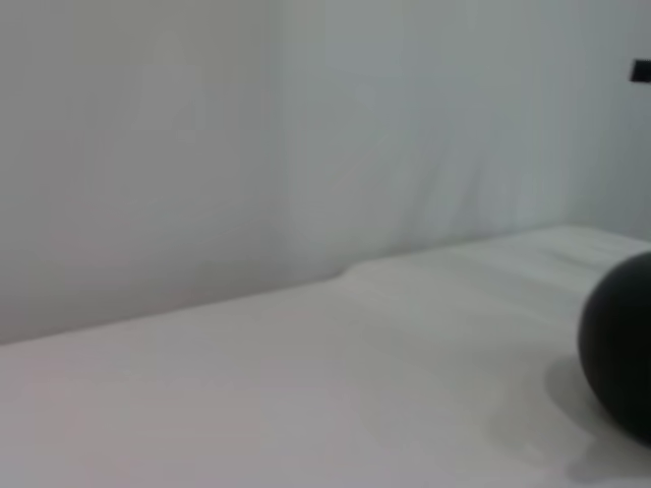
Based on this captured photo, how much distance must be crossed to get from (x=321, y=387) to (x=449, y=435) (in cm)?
8.5

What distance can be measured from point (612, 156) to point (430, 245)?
337 millimetres

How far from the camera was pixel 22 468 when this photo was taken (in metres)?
0.314

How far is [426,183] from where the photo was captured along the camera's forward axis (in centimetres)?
63.7

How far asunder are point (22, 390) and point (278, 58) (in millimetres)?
300

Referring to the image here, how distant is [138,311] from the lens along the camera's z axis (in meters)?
0.495

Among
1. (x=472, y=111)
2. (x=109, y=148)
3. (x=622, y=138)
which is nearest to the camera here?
(x=109, y=148)

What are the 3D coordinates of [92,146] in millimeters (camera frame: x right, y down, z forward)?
(-157, -69, 433)

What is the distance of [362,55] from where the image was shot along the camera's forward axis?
0.538 metres

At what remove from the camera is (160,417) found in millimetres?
360

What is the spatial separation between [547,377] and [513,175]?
1.135 feet

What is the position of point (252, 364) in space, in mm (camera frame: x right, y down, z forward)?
(-45, 80, 422)

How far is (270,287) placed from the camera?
0.560m

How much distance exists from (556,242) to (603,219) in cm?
17.4

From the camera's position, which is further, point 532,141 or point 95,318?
point 532,141

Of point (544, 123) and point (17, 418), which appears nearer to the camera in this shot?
point (17, 418)

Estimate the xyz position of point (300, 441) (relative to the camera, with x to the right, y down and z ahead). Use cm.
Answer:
(-1.0, 10.7, 34.1)

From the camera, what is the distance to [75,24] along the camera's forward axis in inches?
15.77

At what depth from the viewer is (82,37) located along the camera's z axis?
0.406m

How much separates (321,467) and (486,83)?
464 millimetres

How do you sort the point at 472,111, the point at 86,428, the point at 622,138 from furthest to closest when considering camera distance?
the point at 622,138, the point at 472,111, the point at 86,428

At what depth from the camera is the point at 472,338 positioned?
47.7cm

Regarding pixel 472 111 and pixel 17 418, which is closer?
pixel 17 418
